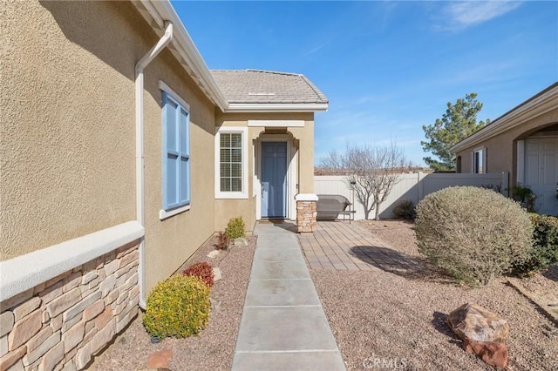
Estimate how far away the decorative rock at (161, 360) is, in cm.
263.3
